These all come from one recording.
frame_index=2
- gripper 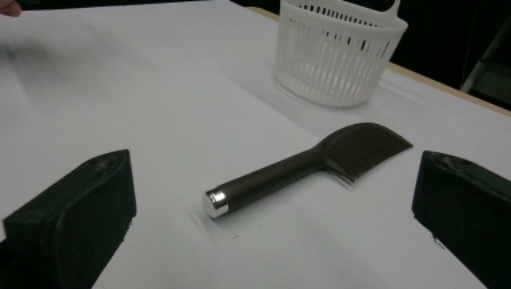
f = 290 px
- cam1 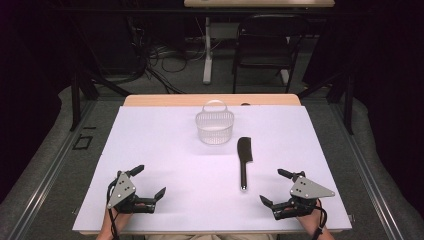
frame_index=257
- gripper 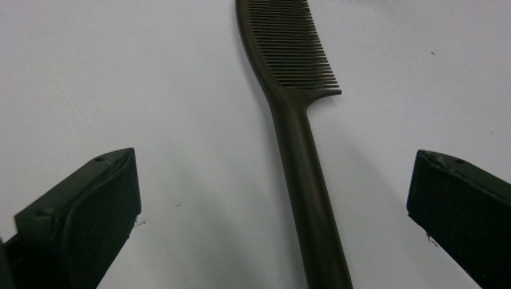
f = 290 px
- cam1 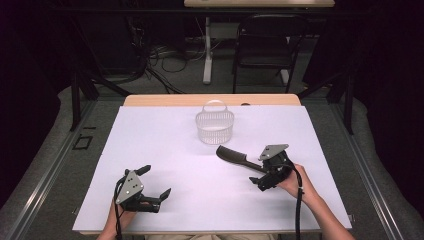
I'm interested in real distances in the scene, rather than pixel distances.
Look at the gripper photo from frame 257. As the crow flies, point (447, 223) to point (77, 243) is 93 mm.
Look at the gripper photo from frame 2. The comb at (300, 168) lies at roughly 228 mm from the camera.
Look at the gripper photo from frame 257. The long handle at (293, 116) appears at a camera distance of 156 mm.
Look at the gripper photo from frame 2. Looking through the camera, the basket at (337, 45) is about 288 mm away.
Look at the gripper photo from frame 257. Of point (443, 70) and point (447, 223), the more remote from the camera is point (443, 70).
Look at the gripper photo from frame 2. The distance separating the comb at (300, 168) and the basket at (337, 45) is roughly 139 mm.
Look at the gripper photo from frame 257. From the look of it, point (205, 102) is 162 mm from the camera.
